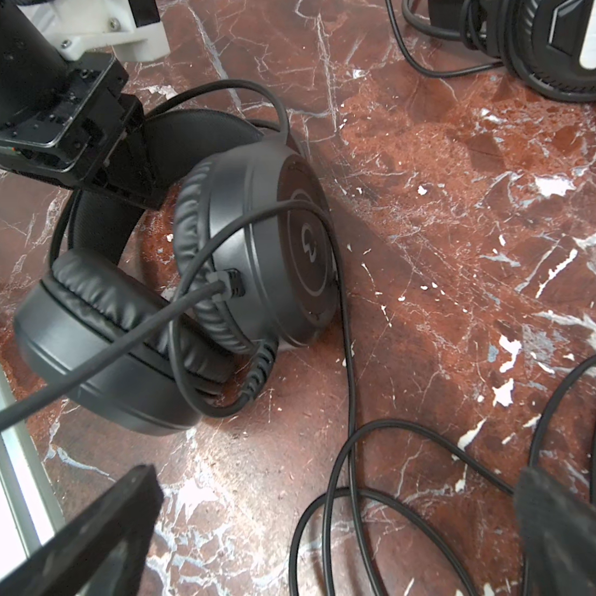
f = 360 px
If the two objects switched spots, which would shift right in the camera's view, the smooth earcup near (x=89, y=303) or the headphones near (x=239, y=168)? the smooth earcup
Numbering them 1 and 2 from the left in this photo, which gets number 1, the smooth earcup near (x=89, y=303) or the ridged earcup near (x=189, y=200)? the smooth earcup
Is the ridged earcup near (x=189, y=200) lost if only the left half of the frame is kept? no
